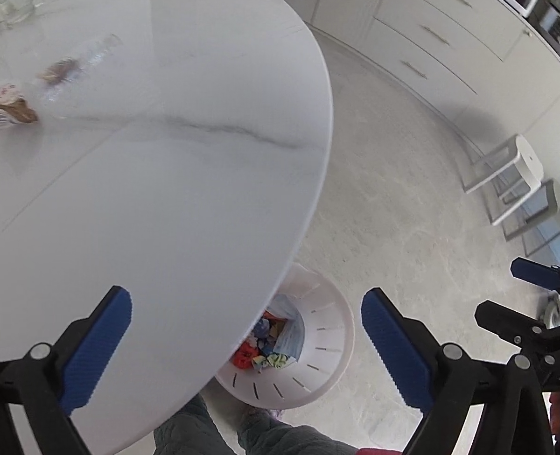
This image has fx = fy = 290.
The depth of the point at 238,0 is 16.7in.
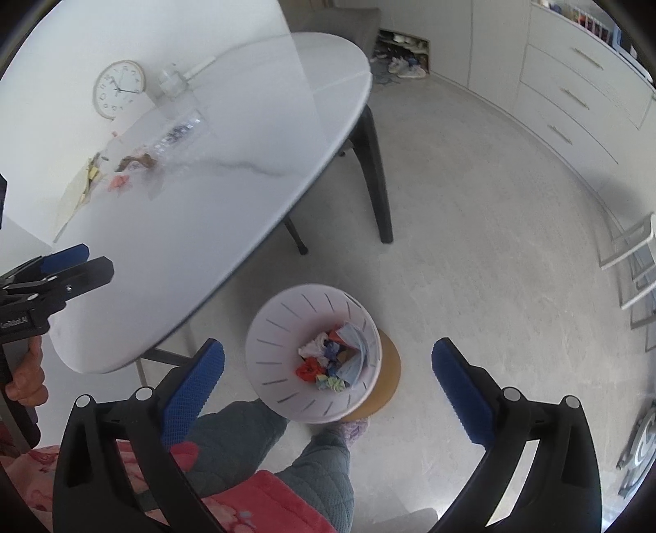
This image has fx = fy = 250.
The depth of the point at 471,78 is 47.5in.
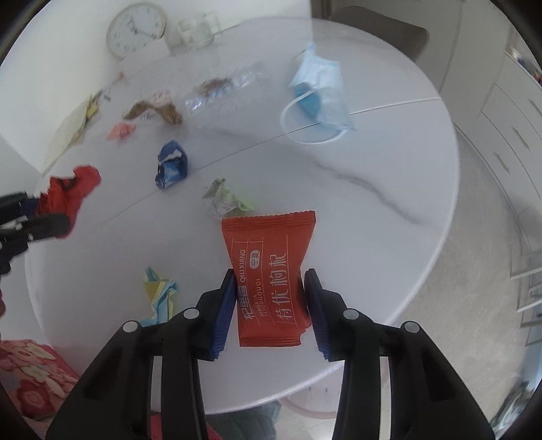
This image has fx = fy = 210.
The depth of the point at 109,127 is 13.6in.
